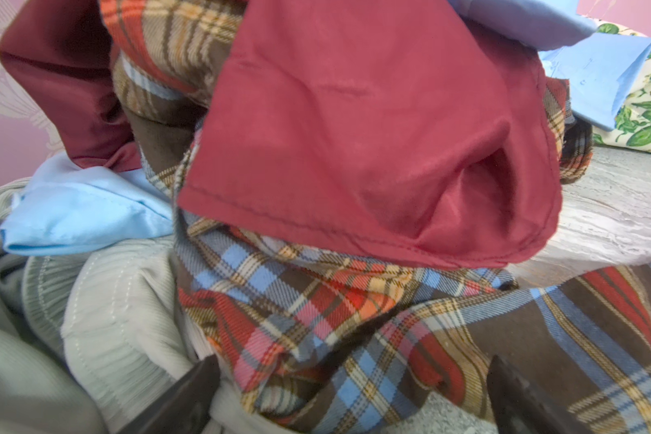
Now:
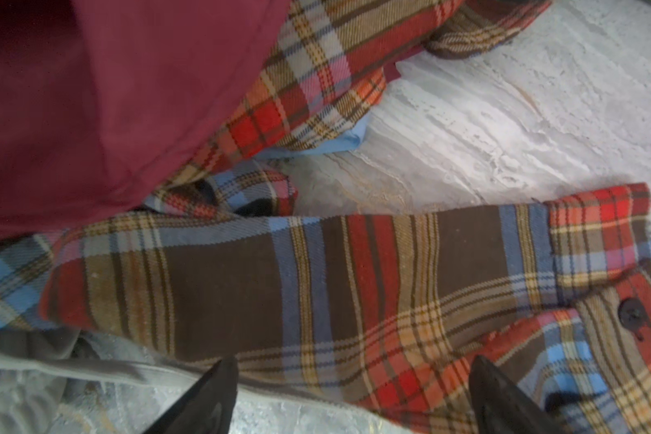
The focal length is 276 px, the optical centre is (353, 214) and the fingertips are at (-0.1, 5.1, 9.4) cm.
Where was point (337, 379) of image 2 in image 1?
out of view
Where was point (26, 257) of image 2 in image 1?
[377, 351]
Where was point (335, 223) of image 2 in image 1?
[573, 284]
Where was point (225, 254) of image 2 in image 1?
[513, 320]
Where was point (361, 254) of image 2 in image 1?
[614, 297]
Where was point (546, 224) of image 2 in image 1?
out of view
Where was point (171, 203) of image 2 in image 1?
[469, 285]
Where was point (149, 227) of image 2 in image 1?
[453, 309]
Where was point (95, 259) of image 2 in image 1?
[438, 332]
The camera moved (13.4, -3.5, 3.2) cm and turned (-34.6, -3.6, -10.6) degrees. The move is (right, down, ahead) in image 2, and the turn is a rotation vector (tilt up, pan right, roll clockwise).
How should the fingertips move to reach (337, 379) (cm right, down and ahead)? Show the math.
Same point in image 1: out of view, so can't triangulate
Depth ≈ 10.1 cm
Right of the camera ≈ -0.6 cm
Down from the camera ≈ 5.7 cm
From the fingertips = (right, down, depth) - fingertips = (-0.6, 5.7, 10.1) - (-0.1, 5.1, 9.4) = (-0.5, 0.6, 0.7) cm
Between the fingers? yes
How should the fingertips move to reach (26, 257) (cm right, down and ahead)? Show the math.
Same point in image 1: (377, 351)
Lens distortion: small
With the camera's turn undone = (377, 351) rotated by (34.6, 3.6, 10.6) degrees = (383, 179)
Disparity in x = 383 - 26 = 357 px
Pixels from centre = 383 - 353 = 30 px
Depth = (focal length * move right - pixels from centre * move ahead) / disparity = (276 * 13.4 - 30 * 3.2) / 357 = (3698.4 - 96) / 357 = 3602.4 / 357 = 10.1 cm
Right of the camera = (x - centre x) * depth / focal length = (26 - 353) * 10.1 / 276 = -12.0 cm
Down from the camera = (y - centre y) * depth / focal length = (257 - 214) * 10.1 / 276 = 1.6 cm
From the fingertips = (right, down, depth) - fingertips = (-12.0, 1.6, 10.1) - (-0.1, 5.1, 9.4) = (-11.9, -3.5, 0.7) cm
Between the fingers? no
